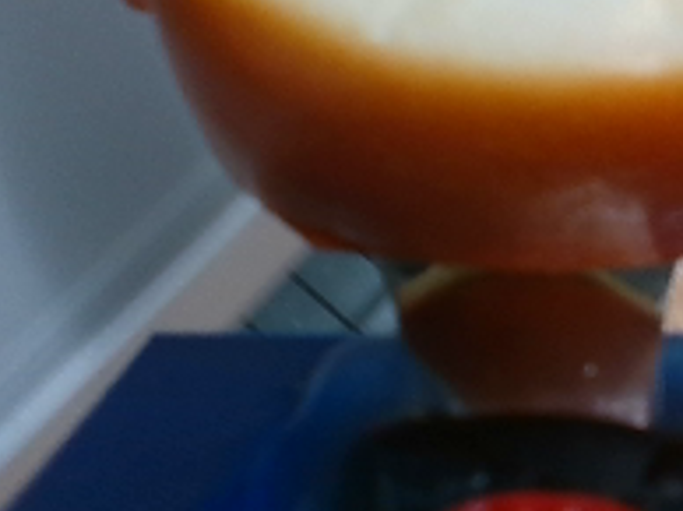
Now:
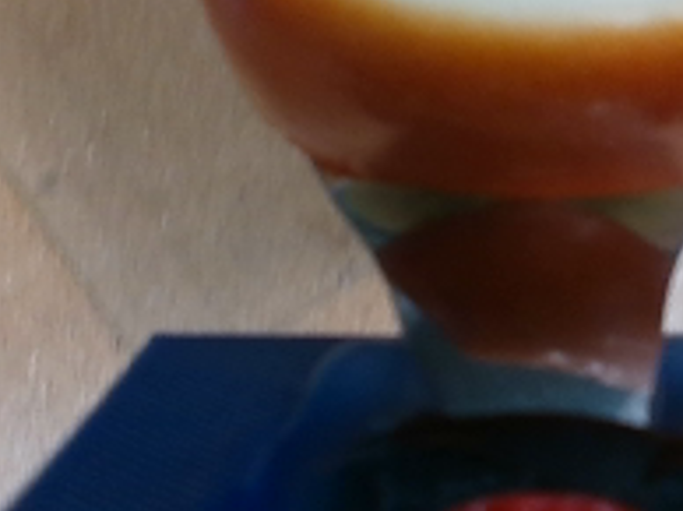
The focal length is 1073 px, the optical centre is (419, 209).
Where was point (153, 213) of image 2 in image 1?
out of view
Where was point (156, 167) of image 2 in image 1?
out of view
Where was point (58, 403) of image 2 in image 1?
out of view
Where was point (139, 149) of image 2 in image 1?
out of view
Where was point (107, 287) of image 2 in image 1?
out of view
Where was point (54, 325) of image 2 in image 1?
out of view
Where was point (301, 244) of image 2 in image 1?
out of view
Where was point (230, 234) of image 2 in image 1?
out of view
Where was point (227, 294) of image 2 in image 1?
out of view
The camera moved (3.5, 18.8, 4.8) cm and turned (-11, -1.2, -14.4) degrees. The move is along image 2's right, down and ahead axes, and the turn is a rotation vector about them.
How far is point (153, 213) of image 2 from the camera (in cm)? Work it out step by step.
In image 1: out of view, so can't triangulate
Depth ≈ 34.8 cm
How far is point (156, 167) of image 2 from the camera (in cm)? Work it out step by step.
In image 1: out of view, so can't triangulate
Depth ≈ 35.1 cm
